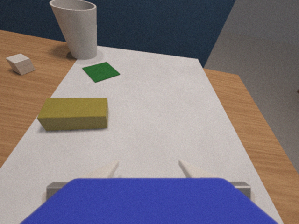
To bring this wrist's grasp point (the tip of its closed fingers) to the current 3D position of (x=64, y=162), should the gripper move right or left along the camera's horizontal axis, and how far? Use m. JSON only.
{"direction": "left", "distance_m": 0.096}

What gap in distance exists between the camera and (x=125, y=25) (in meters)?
0.558

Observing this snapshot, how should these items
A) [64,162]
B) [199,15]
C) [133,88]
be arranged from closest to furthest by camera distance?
[64,162] → [133,88] → [199,15]

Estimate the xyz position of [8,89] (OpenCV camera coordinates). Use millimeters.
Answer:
(-225, -36, 219)

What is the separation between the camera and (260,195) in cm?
16.2

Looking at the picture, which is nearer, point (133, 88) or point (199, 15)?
point (133, 88)

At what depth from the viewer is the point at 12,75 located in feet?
0.790

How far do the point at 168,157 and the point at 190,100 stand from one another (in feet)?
0.420

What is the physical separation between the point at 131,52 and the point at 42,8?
495 mm

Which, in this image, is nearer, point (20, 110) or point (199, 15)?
point (20, 110)

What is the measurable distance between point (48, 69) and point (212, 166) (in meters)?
0.330

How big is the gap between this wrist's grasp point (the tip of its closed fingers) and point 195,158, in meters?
0.077

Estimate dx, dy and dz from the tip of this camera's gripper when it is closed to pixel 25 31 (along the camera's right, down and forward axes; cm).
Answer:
(-56.4, -41.8, 48.5)

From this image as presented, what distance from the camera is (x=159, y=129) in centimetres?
20.6

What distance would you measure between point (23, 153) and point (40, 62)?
0.205 metres

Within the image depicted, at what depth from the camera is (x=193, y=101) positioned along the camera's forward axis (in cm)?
26.1

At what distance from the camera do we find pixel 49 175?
0.146 m

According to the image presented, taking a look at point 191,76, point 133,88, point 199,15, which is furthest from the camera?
point 199,15

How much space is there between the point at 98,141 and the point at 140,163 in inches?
2.48

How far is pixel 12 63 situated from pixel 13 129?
13.2cm

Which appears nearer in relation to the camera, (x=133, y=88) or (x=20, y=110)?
(x=20, y=110)

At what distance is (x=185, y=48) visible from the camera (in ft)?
1.966

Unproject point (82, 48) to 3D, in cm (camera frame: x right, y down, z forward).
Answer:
(-13.9, -13.2, 28.6)

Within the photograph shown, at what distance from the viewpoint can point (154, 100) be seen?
0.248m

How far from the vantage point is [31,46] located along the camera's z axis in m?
0.313

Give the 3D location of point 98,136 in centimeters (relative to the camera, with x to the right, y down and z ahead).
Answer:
(-6.8, 3.4, 18.4)
